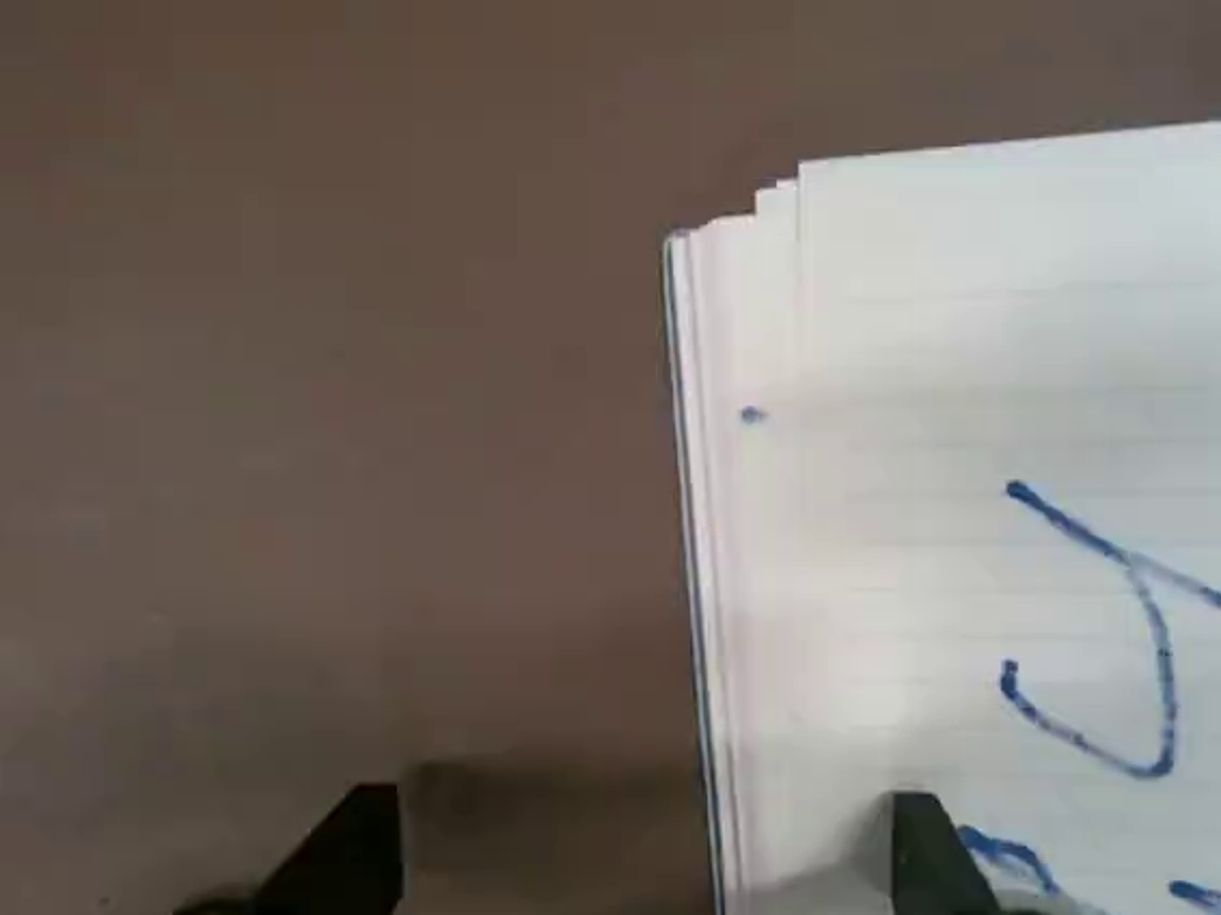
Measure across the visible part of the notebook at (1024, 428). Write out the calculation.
Real size: about 12.4 cm
Opposite edges: (1022, 143), (1028, 892)
Size in the image = sqrt((1028 - 1022)^2 + (892 - 143)^2) = 749 px
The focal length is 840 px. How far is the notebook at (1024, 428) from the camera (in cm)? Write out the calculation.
Distance = focal length * real size / size in the image = 840 * 12.4 / 749 = 13.9 cm
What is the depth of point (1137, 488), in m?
0.134
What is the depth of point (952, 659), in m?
0.139
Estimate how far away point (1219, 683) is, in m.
0.135
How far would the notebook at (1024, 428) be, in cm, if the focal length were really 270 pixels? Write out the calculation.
Distance = focal length * real size / size in the image = 270 * 12.4 / 749 = 4.5 cm
